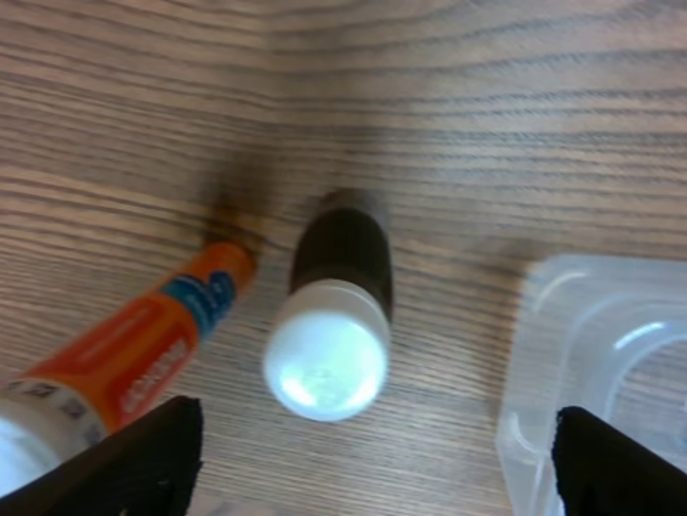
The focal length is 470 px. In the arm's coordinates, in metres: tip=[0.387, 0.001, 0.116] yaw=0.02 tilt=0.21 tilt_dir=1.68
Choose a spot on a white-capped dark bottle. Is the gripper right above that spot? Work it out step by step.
White-capped dark bottle: at (332, 337)
Spot straight below the gripper: (374, 392)
Offset right in the picture: about -0.010 m
Offset up in the picture: about 0.013 m
Picture right, in the arm's axes = (cos(yaw), sin(yaw)) = (cos(0.02), sin(0.02)) = (1.000, 0.020)
Picture up, in the arm's axes = (-sin(yaw), cos(yaw)) = (-0.020, 1.000)
Move = offset right * picture right + offset up * picture up = -0.010 * (1.000, 0.020) + 0.013 * (-0.020, 1.000) = (-0.010, 0.013) m
New position = tip + move = (0.387, 0.001) + (-0.010, 0.013) = (0.377, 0.014) m
Distance to move = sqrt((-0.010)^2 + 0.013^2) = 0.016 m
Lined up (within 0.02 m)? 0.016 < 0.02, so yes
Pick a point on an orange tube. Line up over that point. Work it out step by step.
Orange tube: at (132, 351)
Spot straight below the gripper: (374, 392)
Offset right in the picture: about -0.064 m
Offset up in the picture: about 0.002 m
Picture right, in the arm's axes = (cos(yaw), sin(yaw)) = (cos(0.02), sin(0.02)) = (1.000, 0.020)
Picture up, in the arm's axes = (-sin(yaw), cos(yaw)) = (-0.020, 1.000)
Move = offset right * picture right + offset up * picture up = -0.064 * (1.000, 0.020) + 0.002 * (-0.020, 1.000) = (-0.064, 0.001) m
New position = tip + move = (0.387, 0.001) + (-0.064, 0.001) = (0.323, 0.002) m
Distance to move = sqrt((-0.064)^2 + 0.001^2) = 0.064 m
Lined up before the move (within 0.02 m)? 0.064 >= 0.02, so no
